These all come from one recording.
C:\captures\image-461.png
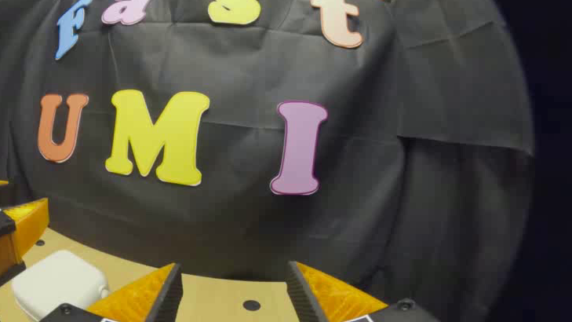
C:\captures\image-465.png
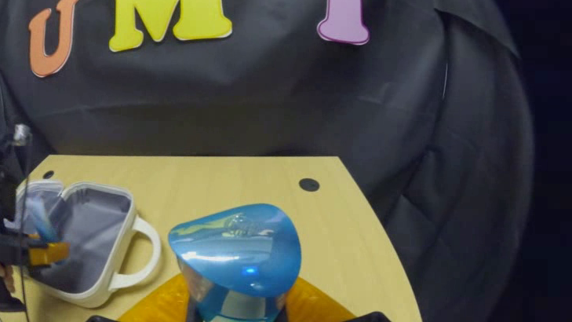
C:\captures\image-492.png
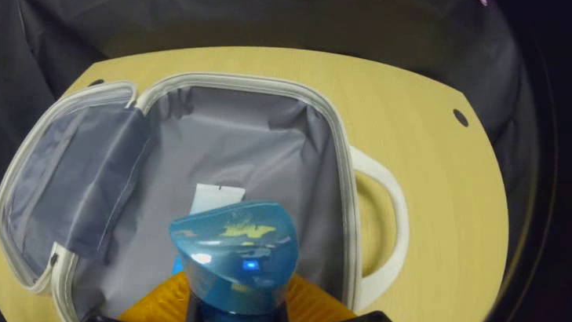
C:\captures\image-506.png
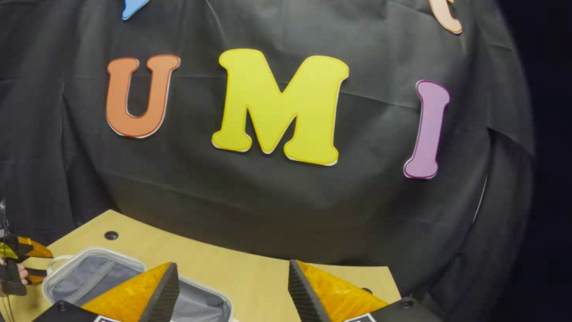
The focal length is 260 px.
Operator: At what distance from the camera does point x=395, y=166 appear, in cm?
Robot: 69.0
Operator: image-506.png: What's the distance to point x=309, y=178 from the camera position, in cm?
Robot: 72.9
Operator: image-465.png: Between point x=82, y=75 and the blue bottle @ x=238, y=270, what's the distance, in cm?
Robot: 82.5
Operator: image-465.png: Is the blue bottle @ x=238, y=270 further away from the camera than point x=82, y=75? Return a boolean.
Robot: False
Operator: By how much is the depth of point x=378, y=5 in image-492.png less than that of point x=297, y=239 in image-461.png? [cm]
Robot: 36.4
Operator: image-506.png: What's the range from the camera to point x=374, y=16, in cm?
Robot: 61.9
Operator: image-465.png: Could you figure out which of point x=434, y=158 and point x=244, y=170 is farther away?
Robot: point x=434, y=158
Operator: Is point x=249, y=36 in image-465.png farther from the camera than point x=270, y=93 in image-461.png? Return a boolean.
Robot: False
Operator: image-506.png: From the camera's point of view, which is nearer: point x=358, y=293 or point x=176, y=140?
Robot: point x=358, y=293
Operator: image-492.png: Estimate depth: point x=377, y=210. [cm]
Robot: 29.3
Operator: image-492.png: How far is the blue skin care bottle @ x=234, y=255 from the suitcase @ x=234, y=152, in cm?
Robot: 24.3
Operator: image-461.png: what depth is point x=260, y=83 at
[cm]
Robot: 75.4
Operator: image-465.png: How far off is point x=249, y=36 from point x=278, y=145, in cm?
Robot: 36.5
